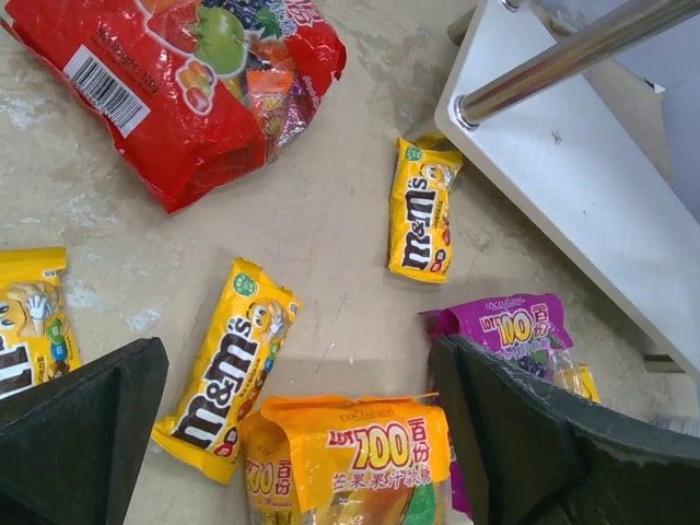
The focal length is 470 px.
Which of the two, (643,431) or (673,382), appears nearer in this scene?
(643,431)

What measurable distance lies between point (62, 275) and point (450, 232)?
0.292 m

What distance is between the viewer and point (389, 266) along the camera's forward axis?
0.381 meters

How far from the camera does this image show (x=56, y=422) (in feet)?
0.279

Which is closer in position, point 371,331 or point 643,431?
point 643,431

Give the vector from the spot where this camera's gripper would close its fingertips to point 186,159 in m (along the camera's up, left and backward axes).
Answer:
(0.085, 0.078, -0.115)

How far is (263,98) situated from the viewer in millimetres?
293

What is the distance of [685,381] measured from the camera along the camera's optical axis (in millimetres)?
690

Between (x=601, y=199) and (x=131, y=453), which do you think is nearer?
(x=131, y=453)

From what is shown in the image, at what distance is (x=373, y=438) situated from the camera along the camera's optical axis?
27.5 centimetres

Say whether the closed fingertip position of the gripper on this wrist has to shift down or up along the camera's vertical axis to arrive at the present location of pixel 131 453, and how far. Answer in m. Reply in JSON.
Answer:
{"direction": "down", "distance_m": 0.024}

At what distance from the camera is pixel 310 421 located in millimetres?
262

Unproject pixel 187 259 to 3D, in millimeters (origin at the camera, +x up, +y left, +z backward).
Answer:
(2, 105, -299)

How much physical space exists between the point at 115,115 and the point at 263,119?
0.277ft

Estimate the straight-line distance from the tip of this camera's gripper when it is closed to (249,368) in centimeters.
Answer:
14.8

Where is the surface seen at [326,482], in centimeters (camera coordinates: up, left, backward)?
(-12.2, 1.3, -25.8)

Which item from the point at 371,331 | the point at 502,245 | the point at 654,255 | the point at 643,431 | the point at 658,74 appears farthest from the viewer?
the point at 658,74

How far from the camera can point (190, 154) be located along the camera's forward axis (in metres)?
0.261

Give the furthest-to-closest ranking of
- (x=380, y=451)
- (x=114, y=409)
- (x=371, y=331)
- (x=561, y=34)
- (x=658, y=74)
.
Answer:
(x=658, y=74)
(x=561, y=34)
(x=371, y=331)
(x=380, y=451)
(x=114, y=409)

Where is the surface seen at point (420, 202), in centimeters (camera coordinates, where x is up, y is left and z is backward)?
(5.0, -5.9, -40.1)

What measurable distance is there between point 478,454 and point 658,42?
0.853m

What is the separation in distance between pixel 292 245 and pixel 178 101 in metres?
0.131

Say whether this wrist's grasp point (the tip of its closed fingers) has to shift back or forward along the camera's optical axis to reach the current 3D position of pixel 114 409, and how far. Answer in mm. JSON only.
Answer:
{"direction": "back", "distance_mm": 38}

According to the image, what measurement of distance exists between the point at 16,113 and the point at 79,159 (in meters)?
0.039

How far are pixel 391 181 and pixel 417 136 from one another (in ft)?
0.158

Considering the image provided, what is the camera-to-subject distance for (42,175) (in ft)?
0.843

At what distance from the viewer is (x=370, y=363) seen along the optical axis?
36.9cm
